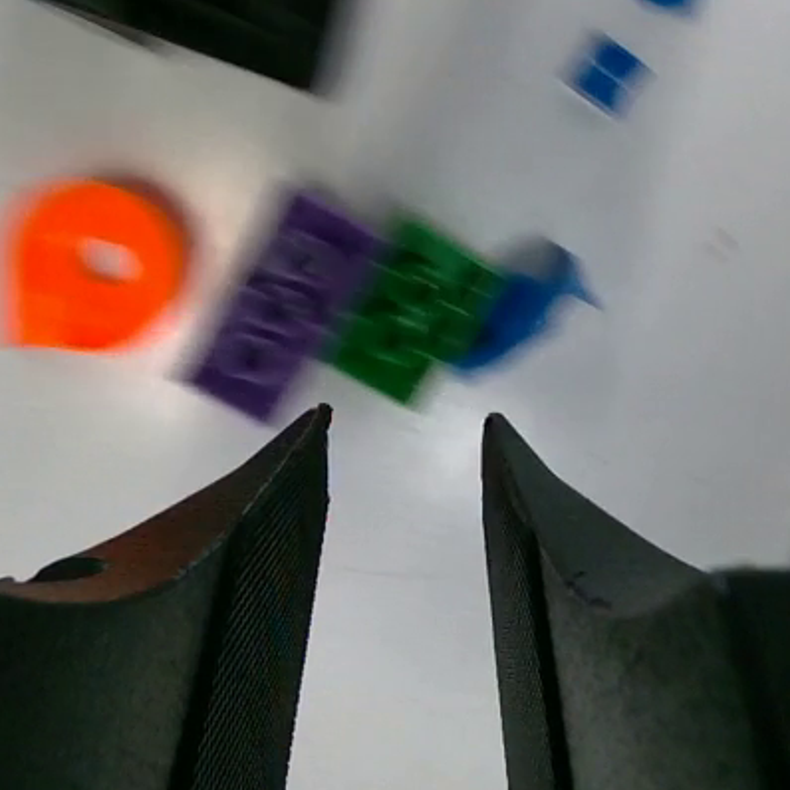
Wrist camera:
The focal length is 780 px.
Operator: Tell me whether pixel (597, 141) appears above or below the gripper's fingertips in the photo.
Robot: Above
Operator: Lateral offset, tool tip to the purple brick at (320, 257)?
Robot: Left: 26 millimeters
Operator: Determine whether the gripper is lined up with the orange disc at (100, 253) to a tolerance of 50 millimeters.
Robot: No
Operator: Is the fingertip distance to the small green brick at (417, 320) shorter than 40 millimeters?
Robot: No
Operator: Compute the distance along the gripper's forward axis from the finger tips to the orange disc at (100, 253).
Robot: 71 millimeters
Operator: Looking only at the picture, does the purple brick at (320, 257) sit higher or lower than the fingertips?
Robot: Higher
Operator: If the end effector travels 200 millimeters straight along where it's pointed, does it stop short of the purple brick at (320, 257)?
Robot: No
